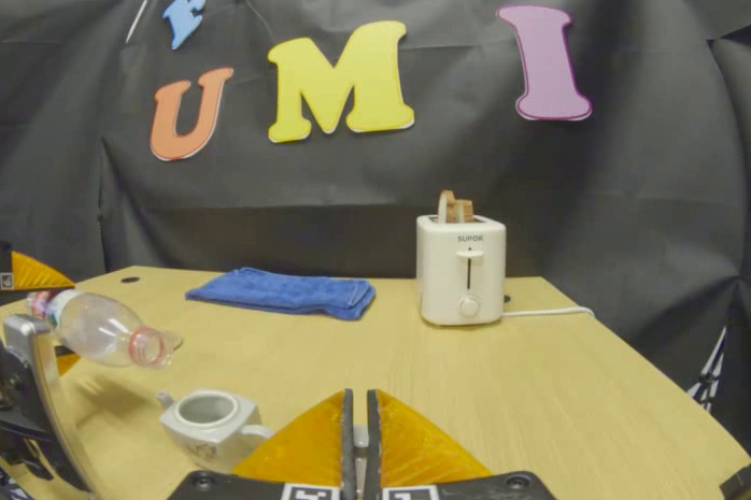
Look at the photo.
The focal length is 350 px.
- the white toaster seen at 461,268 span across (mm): 128
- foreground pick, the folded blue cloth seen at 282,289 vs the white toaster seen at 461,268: white toaster
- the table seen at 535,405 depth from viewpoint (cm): 28.0
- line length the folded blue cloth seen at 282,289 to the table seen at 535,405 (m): 0.504
